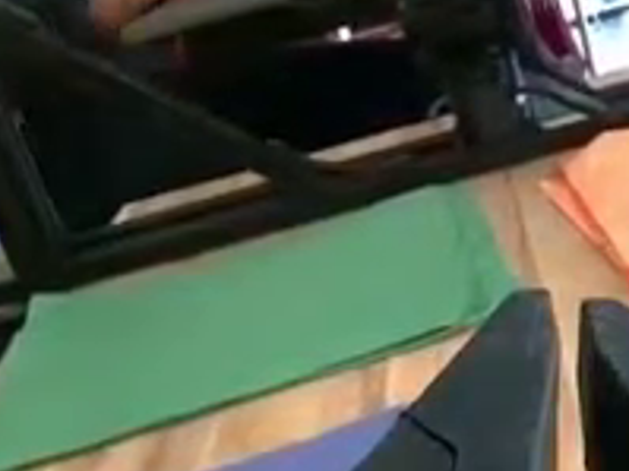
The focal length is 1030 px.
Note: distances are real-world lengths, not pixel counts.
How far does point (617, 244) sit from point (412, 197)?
21.4 centimetres

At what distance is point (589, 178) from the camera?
2.144ft

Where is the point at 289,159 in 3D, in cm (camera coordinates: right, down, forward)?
(-1.7, -6.0, 81.5)

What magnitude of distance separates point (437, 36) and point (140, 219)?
0.30 metres

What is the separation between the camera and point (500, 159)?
0.75m

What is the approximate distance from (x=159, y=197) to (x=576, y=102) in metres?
0.40

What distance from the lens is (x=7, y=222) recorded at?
806 mm

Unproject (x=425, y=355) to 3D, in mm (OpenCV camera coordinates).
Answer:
(56, 60, 515)

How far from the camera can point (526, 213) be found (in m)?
0.64

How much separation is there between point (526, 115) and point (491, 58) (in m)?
0.05

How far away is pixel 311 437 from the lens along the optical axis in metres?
0.48

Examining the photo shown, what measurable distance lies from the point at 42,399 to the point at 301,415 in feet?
0.65

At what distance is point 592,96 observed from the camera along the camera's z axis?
0.76 meters

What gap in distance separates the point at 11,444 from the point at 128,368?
7.5cm

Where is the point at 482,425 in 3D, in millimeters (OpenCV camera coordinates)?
(12, 13, 73)

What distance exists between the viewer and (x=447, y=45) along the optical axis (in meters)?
0.74

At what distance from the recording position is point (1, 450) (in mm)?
587

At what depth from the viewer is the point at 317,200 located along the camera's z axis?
788mm
